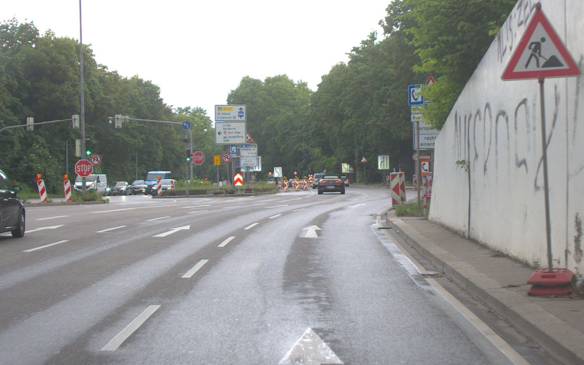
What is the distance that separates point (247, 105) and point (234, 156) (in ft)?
24.5

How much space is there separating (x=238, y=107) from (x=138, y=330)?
68537 millimetres

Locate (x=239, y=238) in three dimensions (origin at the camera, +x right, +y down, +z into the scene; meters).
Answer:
(-1.08, 1.12, 23.84)

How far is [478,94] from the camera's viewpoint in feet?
68.1

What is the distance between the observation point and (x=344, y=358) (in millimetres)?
9170

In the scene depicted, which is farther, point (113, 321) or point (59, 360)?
point (113, 321)

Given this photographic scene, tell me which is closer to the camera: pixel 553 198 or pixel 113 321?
pixel 113 321

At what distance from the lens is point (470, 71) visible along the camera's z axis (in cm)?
2128

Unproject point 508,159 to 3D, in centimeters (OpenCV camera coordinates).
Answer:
(324, -34, 1753)

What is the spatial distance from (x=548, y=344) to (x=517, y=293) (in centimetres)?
294

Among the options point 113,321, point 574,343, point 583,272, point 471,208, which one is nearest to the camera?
point 574,343

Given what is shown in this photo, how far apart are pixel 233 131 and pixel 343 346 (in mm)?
69315

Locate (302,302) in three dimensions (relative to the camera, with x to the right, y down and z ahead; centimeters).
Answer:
(12, 131, 1285)

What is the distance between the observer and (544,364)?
878 cm

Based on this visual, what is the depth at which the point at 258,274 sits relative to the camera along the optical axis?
16.1m

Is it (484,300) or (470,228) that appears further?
(470,228)

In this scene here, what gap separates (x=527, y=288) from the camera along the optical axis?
12.6m

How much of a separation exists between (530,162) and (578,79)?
381cm

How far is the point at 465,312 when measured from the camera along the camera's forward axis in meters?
12.1

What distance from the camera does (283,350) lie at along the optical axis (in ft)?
31.3

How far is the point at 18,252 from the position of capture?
64.5 ft

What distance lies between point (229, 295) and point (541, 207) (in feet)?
14.3

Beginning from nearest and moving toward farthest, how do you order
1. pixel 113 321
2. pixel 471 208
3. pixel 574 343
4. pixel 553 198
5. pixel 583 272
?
pixel 574 343 → pixel 113 321 → pixel 583 272 → pixel 553 198 → pixel 471 208
